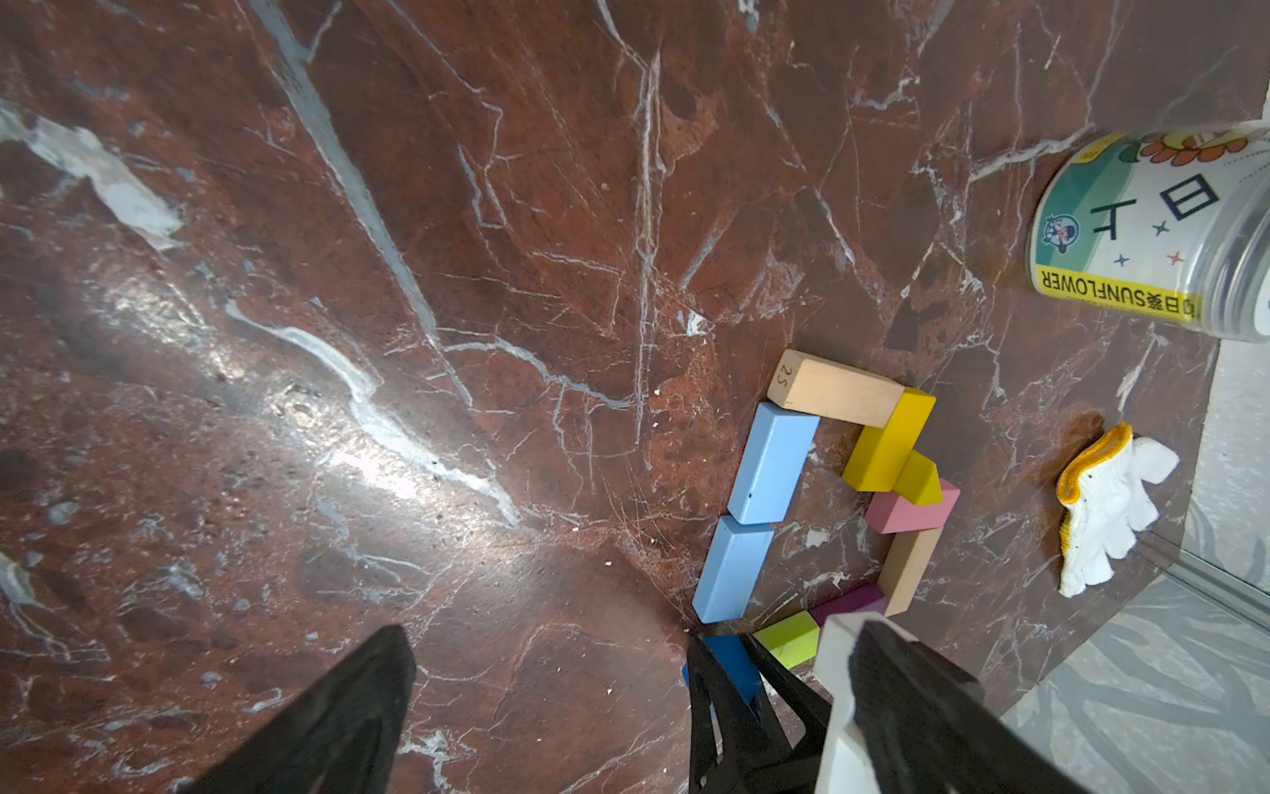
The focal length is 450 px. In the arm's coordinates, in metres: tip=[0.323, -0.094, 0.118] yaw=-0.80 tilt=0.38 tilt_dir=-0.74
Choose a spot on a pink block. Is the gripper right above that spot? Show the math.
Pink block: pixel (893, 514)
Spot straight below the gripper: (536, 414)
Gap right in the image ≈ 0.210 m
Gap up in the image ≈ -0.098 m
Image right, in the arm's axes = (cos(yaw), sin(yaw)) = (cos(-0.80), sin(-0.80)) = (0.697, -0.717)
Image up, in the arm's axes = (-sin(yaw), cos(yaw)) = (0.717, 0.697)
Move = gap right × image right + gap up × image up = 0.210 × (0.697, -0.717) + (-0.098) × (0.717, 0.697) = (0.076, -0.219) m
New position = tip + move = (0.323, -0.094) + (0.076, -0.219) = (0.399, -0.313) m
Distance to move = √(0.076² + (-0.219)²) = 0.232 m
Lined up (within 0.02 m)? 0.232 ≥ 0.02, so no
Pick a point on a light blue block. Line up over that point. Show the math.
Light blue block: pixel (782, 431)
Spot straight below the gripper: (536, 414)
Gap right in the image ≈ 0.115 m
Gap up in the image ≈ -0.024 m
Image right, in the arm's axes = (cos(yaw), sin(yaw)) = (cos(-0.80), sin(-0.80)) = (0.697, -0.717)
Image up, in the arm's axes = (-sin(yaw), cos(yaw)) = (0.717, 0.697)
Move = gap right × image right + gap up × image up = 0.115 × (0.697, -0.717) + (-0.024) × (0.717, 0.697) = (0.063, -0.099) m
New position = tip + move = (0.323, -0.094) + (0.063, -0.099) = (0.386, -0.193) m
Distance to move = √(0.063² + (-0.099)²) = 0.117 m
Lined up to begin with (within 0.02 m)? 0.117 ≥ 0.02, so no
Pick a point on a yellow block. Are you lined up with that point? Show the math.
Yellow block: pixel (884, 444)
Spot straight below the gripper: (536, 414)
Gap right in the image ≈ 0.188 m
Gap up in the image ≈ -0.046 m
Image right, in the arm's axes = (cos(yaw), sin(yaw)) = (cos(-0.80), sin(-0.80)) = (0.697, -0.717)
Image up, in the arm's axes = (-sin(yaw), cos(yaw)) = (0.717, 0.697)
Move = gap right × image right + gap up × image up = 0.188 × (0.697, -0.717) + (-0.046) × (0.717, 0.697) = (0.098, -0.167) m
New position = tip + move = (0.323, -0.094) + (0.098, -0.167) = (0.421, -0.261) m
Distance to move = √(0.098² + (-0.167)²) = 0.194 m
Lined up (within 0.02 m)? 0.194 ≥ 0.02, so no
